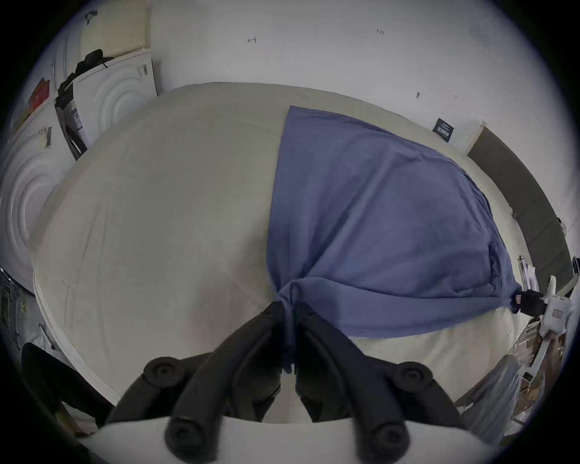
Q1. From the camera's point of view, how much farther is the surface at <245, 85> than the surface at <219, 90>, in centimeters?
A1. 10.2

Q2. the surface at <253, 101> vs the surface at <208, 95>, which is further away
A2. surface at <208, 95>

Q3. From this vantage point, how far off is the surface at <339, 90>, in centimeters?
A3. 71.0

Q4. How far from the camera would you say the surface at <249, 101> is, in centimeters?
A4. 41.0

Q5. In this picture, how far from the camera is the surface at <276, 97>, in centimeters?
A5. 46.7

Q6. For the log: distance between the surface at <219, 90> and the surface at <245, 85>, in centimeters?
A6. 18.2

